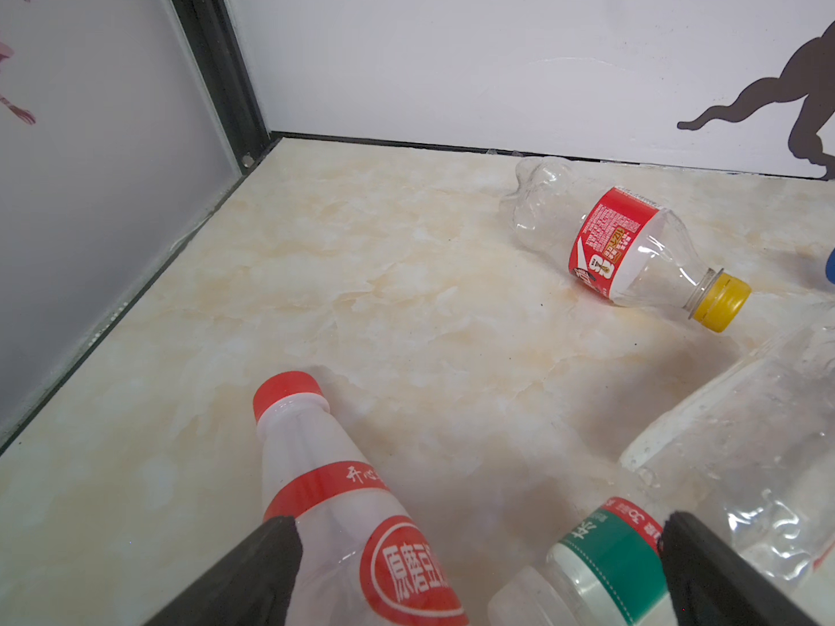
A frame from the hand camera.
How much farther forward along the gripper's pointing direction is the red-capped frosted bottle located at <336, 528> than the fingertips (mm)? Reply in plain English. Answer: The forward offset of the red-capped frosted bottle located at <336, 528> from the gripper's fingertips along the gripper's pointing direction is 16 millimeters.
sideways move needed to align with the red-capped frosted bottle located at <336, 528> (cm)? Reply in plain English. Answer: The left/right displacement of the red-capped frosted bottle located at <336, 528> relative to the tool tip is 4.3 centimeters to the left.
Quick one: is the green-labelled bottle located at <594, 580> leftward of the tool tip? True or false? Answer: false
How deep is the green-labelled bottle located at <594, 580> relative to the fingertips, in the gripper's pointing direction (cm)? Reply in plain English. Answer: The forward offset of the green-labelled bottle located at <594, 580> from the gripper's fingertips along the gripper's pointing direction is 0.6 centimeters.
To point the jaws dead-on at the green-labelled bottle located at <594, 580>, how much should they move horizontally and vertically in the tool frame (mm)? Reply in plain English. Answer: Aligning the claw with the green-labelled bottle located at <594, 580> in the end effector's frame takes 35 millimeters to the right and 26 millimeters down.
